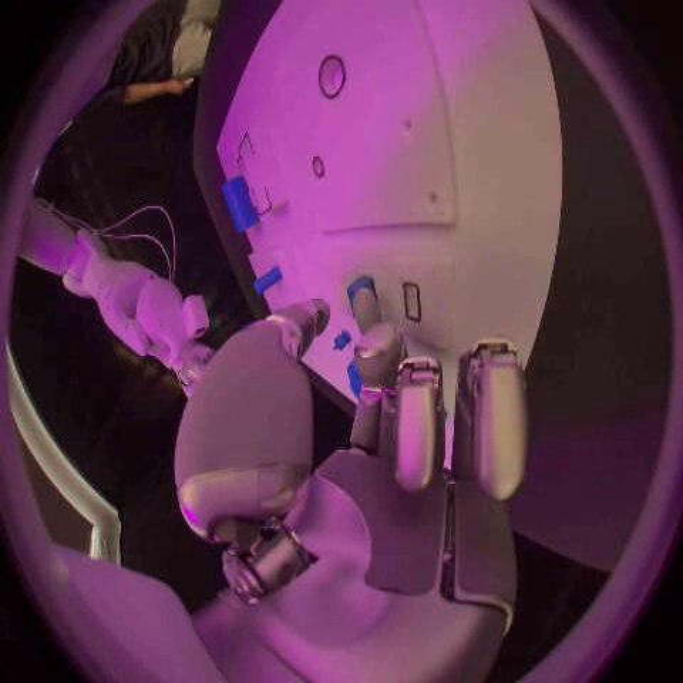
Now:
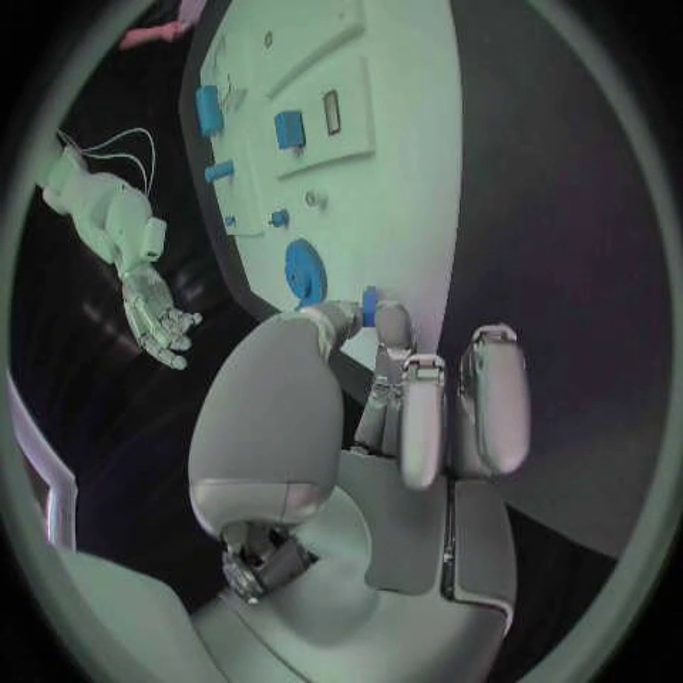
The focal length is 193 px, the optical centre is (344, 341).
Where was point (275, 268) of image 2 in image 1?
[330, 360]
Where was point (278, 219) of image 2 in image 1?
[341, 344]
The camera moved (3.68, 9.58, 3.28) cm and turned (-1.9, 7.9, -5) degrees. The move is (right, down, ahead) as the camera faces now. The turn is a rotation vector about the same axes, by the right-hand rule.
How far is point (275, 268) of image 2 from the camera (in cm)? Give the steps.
Match in image 1: (330, 360)
Lens distortion: too large to triangulate
Depth by eye ≈ 26.4 cm
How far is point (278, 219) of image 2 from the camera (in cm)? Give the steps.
Match in image 1: (341, 344)
Lens distortion: too large to triangulate
Depth by eye ≈ 18.1 cm
